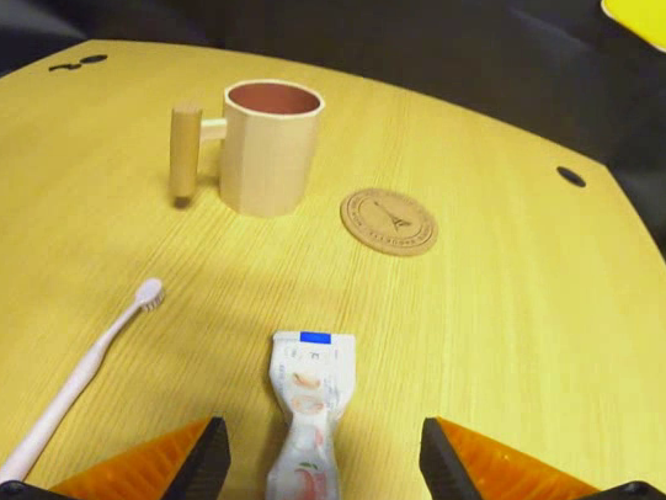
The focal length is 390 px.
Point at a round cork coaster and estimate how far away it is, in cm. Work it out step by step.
Position in the image: (389, 222)
Edges: (340, 208), (438, 236)
Size in pixels = √((438 − 340)² + (236 − 208)²) = 102 px
Physical size ≈ 9.7 cm
Depth = focal length × physical size ÷ size in pixels = 390 × 9.7 ÷ 102 = 37.1 cm
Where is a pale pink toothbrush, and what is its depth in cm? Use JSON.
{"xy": [78, 387], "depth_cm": 18.1}
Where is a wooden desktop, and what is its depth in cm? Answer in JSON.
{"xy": [545, 344], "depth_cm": 28.9}
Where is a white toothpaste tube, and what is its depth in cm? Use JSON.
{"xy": [305, 447], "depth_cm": 16.6}
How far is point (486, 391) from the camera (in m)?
0.245
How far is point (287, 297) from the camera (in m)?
0.275
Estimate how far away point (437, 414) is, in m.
0.225
